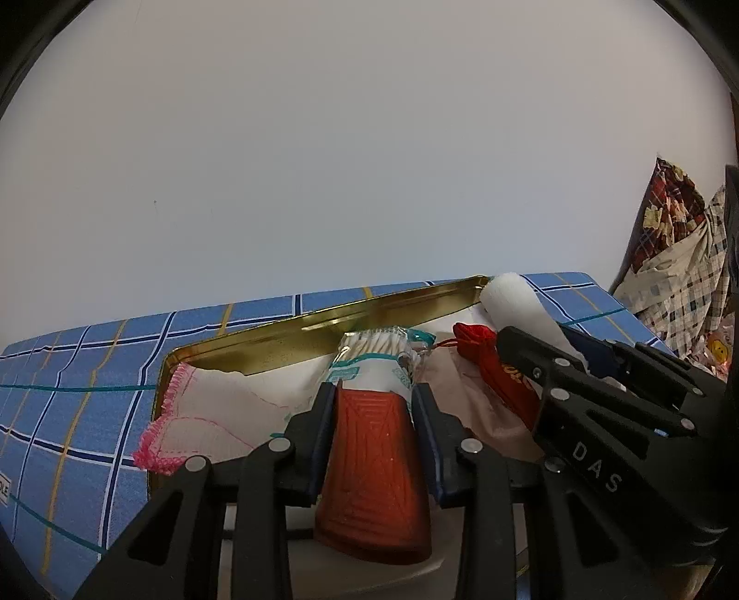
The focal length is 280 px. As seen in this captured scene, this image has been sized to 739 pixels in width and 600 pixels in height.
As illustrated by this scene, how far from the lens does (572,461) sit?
63 millimetres

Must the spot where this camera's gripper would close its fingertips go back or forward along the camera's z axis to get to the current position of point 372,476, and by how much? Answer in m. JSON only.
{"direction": "back", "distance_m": 0.044}

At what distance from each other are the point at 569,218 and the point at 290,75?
438mm

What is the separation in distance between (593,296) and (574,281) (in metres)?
0.048

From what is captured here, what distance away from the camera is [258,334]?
0.203 m

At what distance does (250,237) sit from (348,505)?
27.6 cm

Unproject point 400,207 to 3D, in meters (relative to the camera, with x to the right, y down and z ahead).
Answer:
(0.033, -0.119, 0.301)

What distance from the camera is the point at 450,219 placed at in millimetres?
323

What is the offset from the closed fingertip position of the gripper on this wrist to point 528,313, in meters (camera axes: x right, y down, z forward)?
(0.089, -0.035, 0.014)

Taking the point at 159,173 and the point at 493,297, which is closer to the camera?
the point at 493,297

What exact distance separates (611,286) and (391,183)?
602mm

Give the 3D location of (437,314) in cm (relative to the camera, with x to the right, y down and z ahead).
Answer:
(6.4, 0.0, 27.0)

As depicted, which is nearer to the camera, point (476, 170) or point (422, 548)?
point (422, 548)

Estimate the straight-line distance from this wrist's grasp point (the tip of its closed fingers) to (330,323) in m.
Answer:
0.107

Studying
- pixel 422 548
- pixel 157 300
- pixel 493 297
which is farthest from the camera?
pixel 157 300

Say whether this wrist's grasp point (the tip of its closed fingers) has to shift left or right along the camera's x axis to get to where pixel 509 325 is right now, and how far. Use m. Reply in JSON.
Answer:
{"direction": "right", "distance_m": 0.080}

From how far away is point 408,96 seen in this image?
22.6cm

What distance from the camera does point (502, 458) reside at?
0.225ft

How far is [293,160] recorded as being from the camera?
24.5cm

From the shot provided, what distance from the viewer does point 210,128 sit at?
0.657 ft

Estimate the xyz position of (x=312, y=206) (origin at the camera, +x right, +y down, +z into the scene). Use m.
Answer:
(-0.061, -0.113, 0.278)

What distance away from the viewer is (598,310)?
0.321 m

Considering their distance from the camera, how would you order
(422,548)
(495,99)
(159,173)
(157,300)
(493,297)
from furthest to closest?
(157,300)
(495,99)
(159,173)
(493,297)
(422,548)

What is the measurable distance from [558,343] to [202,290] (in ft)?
1.139

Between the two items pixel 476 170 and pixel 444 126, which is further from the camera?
pixel 476 170

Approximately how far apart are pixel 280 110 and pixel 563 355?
0.969 feet

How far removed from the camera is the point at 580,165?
302 mm
